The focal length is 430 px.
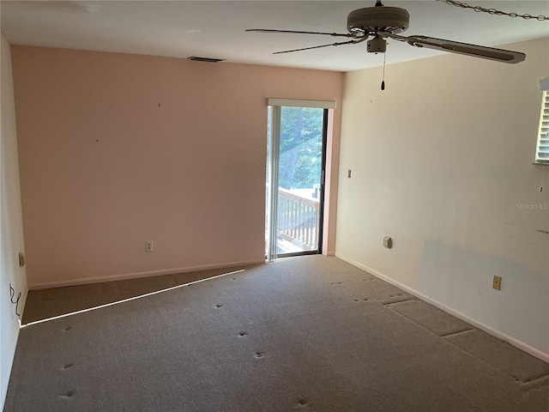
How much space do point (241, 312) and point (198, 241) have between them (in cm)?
123

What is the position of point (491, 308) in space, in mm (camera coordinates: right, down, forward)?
(1696, 802, 3328)

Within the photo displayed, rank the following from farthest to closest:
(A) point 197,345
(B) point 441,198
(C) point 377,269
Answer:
(C) point 377,269, (B) point 441,198, (A) point 197,345

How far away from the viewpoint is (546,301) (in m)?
2.93

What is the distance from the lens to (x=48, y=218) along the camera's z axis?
3.89 meters

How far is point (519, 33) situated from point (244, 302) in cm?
288

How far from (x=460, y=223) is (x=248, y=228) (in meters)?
2.22

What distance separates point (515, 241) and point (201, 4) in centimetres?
268

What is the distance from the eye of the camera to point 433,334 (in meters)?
3.28

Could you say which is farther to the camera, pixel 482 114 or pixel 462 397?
pixel 482 114

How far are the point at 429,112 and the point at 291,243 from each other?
2.41 m

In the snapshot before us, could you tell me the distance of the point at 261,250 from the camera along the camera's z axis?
4.89 meters

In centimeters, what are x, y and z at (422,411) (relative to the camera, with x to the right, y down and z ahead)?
(82, 114, 237)

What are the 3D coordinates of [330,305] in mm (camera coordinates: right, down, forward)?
(494, 878, 3734)

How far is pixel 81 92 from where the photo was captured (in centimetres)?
384

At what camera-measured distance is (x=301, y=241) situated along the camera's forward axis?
215 inches

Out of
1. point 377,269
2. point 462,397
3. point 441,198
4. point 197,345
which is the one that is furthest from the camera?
point 377,269

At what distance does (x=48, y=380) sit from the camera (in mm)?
2555

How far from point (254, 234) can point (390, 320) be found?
189cm

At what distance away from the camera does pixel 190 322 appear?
336 centimetres

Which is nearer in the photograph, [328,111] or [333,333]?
[333,333]

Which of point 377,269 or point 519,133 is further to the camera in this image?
point 377,269

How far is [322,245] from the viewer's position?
532 cm
